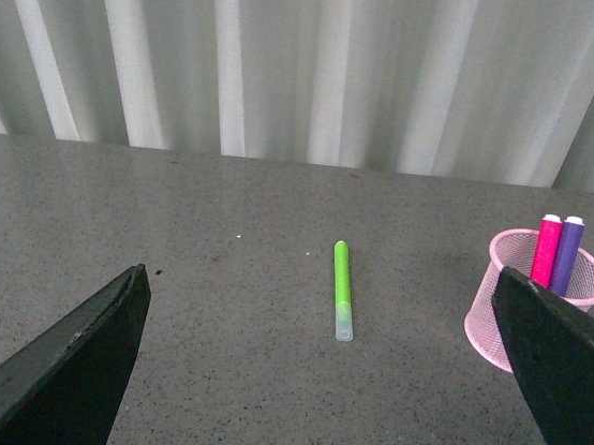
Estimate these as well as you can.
Question: How far must the arm move sideways so the gripper is aligned with the green marker (m)? Digits only. Positive means right.
Answer: 0.060

Question: Along the gripper's pointing direction, how far is the fingertip plane from the green marker (m)? Digits only.
Answer: 0.282

Question: Find the left/right offset of the purple pen relative to the tips of the gripper. Measure in m. Digits only. Count right as positive.
Answer: 0.234

Question: Forward gap along the gripper's axis between gripper tips and the purple pen (m)? Digits only.
Answer: 0.211

